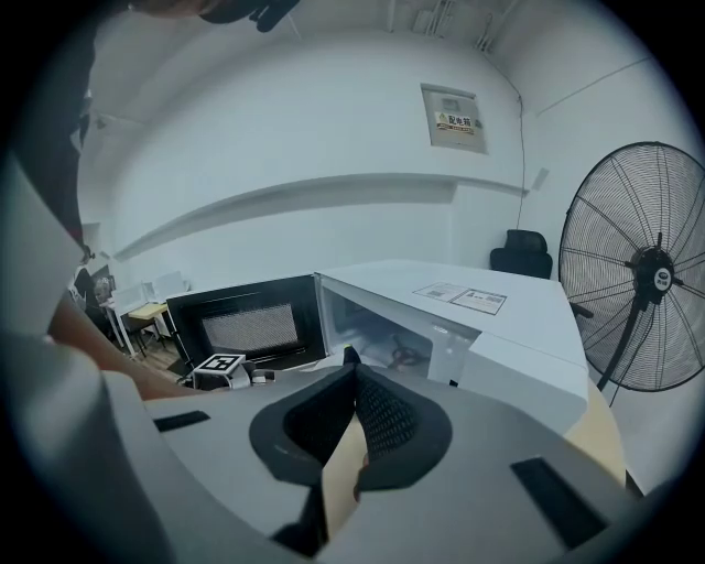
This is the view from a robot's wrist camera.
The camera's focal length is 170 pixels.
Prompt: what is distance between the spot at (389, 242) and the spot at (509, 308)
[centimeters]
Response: Roughly 110.5 cm.

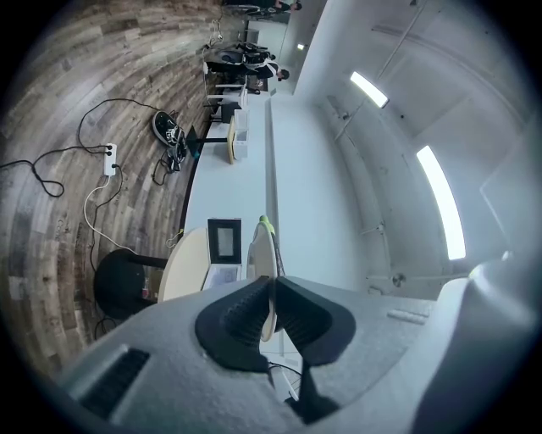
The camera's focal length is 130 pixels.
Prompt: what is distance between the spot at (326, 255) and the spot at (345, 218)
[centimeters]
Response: Roughly 79.5 cm.

